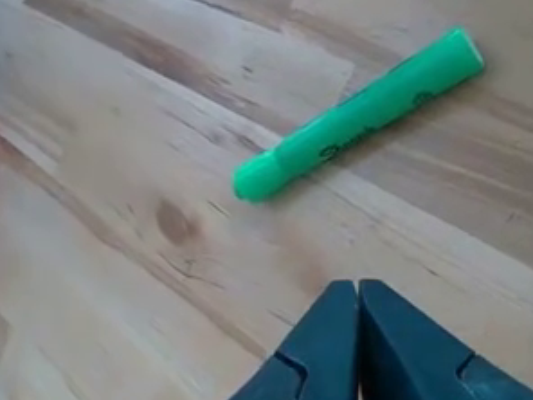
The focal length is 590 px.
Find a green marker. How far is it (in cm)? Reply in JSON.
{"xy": [425, 76], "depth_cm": 22.7}
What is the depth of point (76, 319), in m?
0.33
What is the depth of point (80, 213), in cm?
34.6
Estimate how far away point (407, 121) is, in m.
0.24
